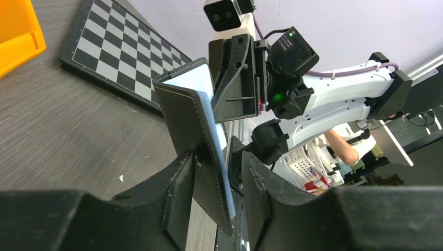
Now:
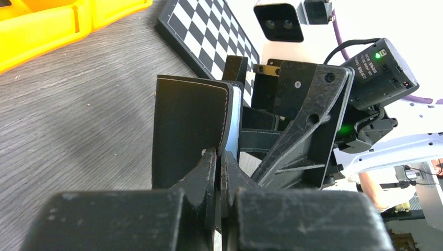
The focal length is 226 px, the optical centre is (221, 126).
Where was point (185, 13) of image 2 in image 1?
[92, 44]
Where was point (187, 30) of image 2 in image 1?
[98, 59]
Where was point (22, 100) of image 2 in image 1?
out of view
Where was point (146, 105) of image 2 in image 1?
[67, 142]
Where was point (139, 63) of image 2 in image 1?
[50, 105]
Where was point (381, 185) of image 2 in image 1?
[347, 141]
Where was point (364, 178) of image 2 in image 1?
[332, 139]
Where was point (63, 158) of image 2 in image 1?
out of view
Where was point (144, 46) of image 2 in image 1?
[53, 87]
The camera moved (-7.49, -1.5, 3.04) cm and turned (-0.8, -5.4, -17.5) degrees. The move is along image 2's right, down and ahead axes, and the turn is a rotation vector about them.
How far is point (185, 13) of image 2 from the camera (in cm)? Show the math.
Match in image 1: (92, 44)
Lens distortion: small
Corrected for the turn = (92, 44) rotated by (0.8, 5.4, 17.5) degrees = (147, 13)
Shift in x = 147 − 185 = -38 px
Pixels from centre = 147 − 221 = -74 px
Depth = (focal length × move right − pixels from centre × move ahead) ÷ shift = (226 × (-7.49) − (-74) × 3.04) ÷ (-38) = (-1692.74 − (-224.96)) ÷ (-38) = -1467.78 ÷ (-38) = 38.6 cm
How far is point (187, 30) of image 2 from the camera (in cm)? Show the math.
Match in image 1: (98, 59)
Lens distortion: small
Corrected for the turn = (98, 59) rotated by (0.8, 5.4, 17.5) degrees = (148, 29)
Shift in x = 148 − 187 = -39 px
Pixels from centre = 148 − 221 = -73 px
Depth = (focal length × move right − pixels from centre × move ahead) ÷ shift = (226 × (-7.49) − (-73) × 3.04) ÷ (-39) = (-1692.74 − (-221.92)) ÷ (-39) = -1470.82 ÷ (-39) = 37.7 cm
